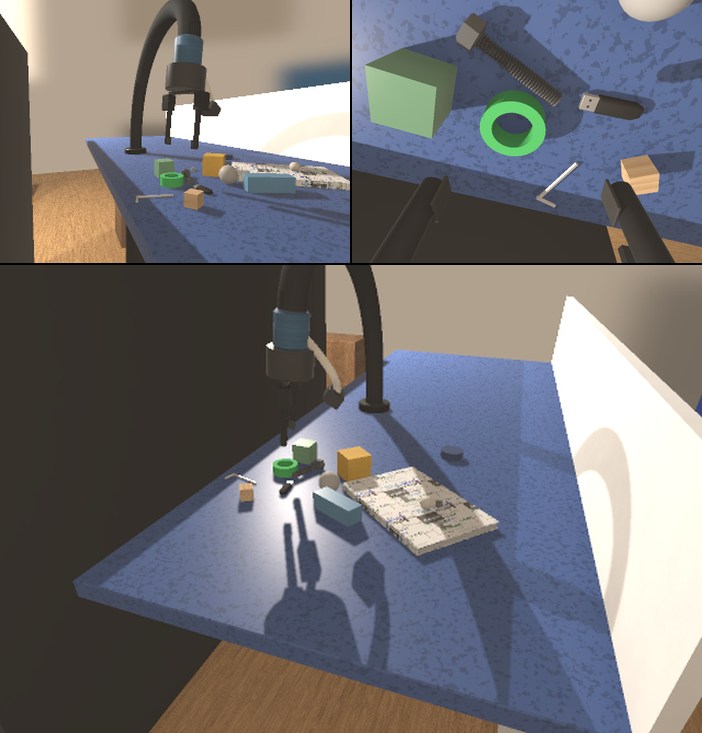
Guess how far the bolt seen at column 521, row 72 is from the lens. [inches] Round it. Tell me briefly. 6 in or so.
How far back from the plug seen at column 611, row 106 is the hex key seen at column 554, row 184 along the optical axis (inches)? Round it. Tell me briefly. 2 in, approximately.
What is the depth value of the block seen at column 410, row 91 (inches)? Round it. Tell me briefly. I'd say 5 in.
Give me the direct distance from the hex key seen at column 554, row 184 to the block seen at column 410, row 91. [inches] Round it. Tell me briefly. roughly 6 in
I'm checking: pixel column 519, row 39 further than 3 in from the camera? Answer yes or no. yes
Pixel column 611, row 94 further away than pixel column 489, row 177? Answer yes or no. no
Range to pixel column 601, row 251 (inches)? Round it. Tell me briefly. Its depth is about 25 in.
